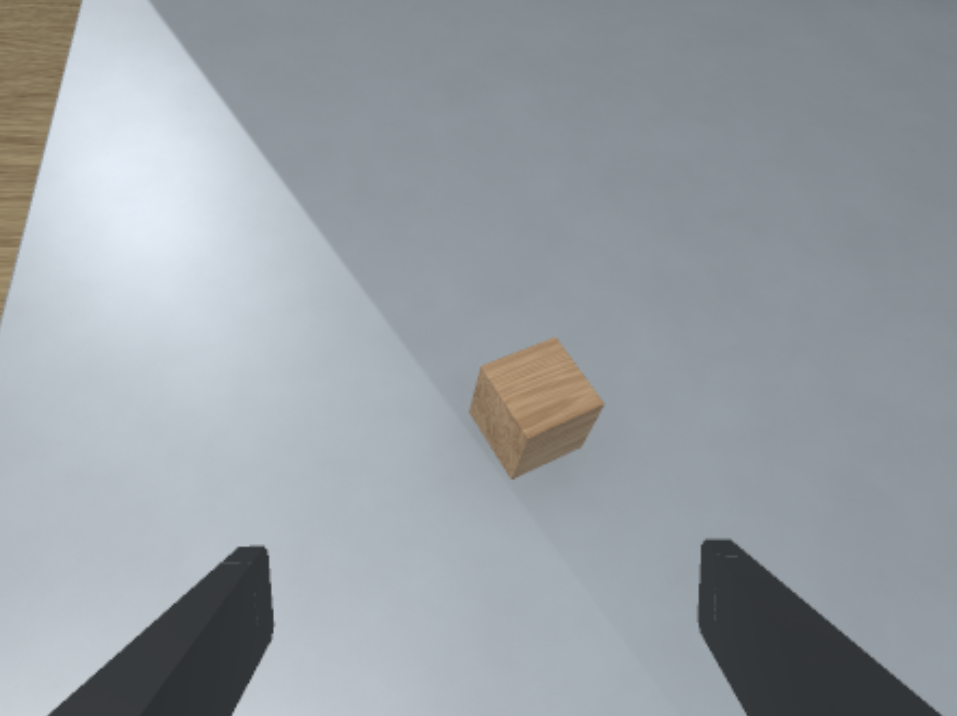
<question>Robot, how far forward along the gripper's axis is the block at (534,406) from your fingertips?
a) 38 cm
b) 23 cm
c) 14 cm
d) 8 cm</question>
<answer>b)</answer>
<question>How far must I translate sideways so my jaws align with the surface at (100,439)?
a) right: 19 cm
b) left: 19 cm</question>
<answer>b)</answer>
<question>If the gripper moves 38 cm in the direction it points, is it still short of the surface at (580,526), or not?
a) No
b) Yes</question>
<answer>a)</answer>
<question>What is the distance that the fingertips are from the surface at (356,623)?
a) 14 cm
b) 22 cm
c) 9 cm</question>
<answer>b)</answer>
